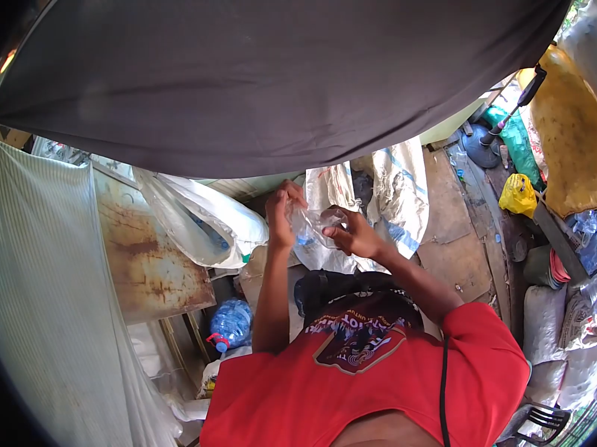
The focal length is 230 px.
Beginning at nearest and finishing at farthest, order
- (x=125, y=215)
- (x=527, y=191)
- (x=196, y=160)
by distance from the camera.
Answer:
(x=196, y=160) → (x=125, y=215) → (x=527, y=191)

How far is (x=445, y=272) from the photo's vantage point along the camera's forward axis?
1.258m

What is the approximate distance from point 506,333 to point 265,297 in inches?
16.41

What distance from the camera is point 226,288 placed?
207.0 centimetres

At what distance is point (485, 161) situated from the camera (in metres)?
1.256

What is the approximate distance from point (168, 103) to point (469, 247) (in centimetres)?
179.3

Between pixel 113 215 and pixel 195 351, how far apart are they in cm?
87.5

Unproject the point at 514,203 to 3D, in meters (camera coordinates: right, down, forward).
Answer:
(1.582, -0.113, 1.126)

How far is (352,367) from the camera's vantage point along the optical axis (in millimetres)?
250

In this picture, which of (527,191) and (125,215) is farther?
(527,191)

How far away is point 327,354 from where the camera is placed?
307 millimetres

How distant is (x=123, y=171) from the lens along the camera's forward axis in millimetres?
844

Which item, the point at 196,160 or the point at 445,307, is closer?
the point at 445,307

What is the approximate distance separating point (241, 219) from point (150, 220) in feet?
1.631

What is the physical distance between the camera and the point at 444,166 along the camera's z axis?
136.0cm

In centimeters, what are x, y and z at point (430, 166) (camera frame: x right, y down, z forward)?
(91.6, -39.2, 137.6)

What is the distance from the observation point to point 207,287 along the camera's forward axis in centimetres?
131.3

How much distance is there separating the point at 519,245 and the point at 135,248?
2397 millimetres

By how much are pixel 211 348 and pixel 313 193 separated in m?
1.074

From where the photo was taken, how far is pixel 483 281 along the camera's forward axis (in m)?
1.176

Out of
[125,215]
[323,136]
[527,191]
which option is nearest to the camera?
[323,136]

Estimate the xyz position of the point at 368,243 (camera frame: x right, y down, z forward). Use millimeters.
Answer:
(122, 36, 391)

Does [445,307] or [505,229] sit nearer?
[445,307]
